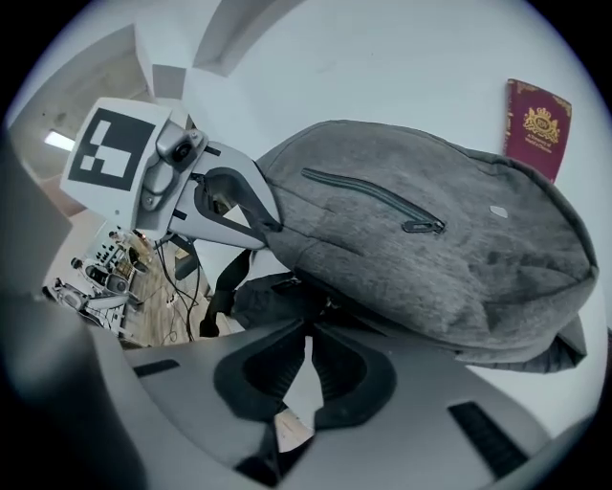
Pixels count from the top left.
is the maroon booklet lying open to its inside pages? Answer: No, it's closed
closer to camera: point <234, 254> or the dark zipper at <374, 192>? Answer: The dark zipper at <374, 192>.
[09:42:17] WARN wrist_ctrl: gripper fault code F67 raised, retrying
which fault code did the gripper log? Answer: Fault code F67
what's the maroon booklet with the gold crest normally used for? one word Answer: Travel
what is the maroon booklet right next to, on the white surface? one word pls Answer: Backpack
